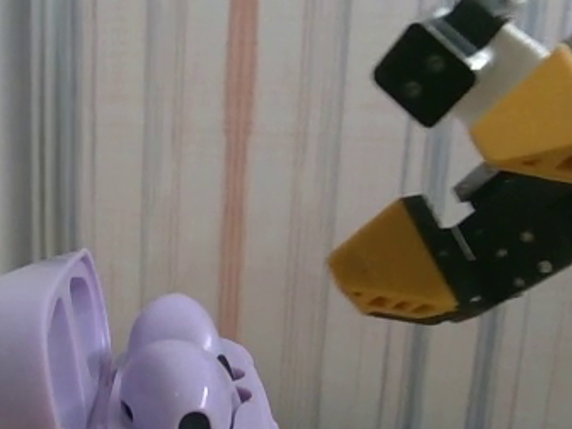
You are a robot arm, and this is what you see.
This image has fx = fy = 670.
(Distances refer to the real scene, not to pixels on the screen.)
What's the spatial distance between pixel (240, 208) and pixel (85, 351)?
=> 72.5 cm
Find the depth of pixel (240, 208).
=> 80.6 cm
Which is farther from the spot the photo was taken from, pixel (85, 351) or pixel (390, 406)?
=> pixel (390, 406)
Would you say pixel (230, 302) lies more than 170 cm from where the camera is?
=> no
Which is closer to where the photo was taken from, pixel (416, 137) or pixel (451, 109)?
=> pixel (451, 109)
What depth does the camera see pixel (245, 300) at?
=> 81.8 cm
From pixel (451, 109), how far is pixel (416, 137)?
=> 42.8 cm
